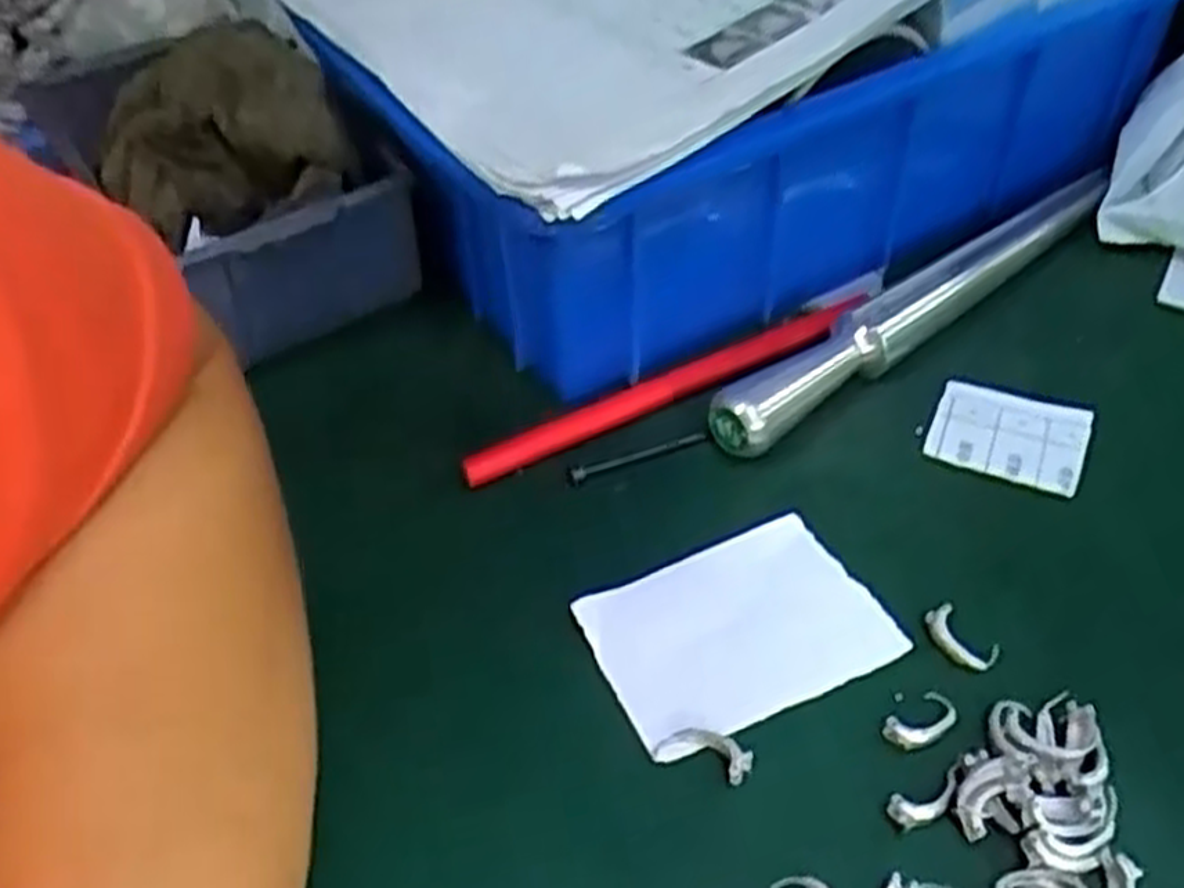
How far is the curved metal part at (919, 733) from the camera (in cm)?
27.1
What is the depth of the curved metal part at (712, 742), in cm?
27.0
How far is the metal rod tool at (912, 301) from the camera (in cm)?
36.7
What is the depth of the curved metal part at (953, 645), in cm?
28.7
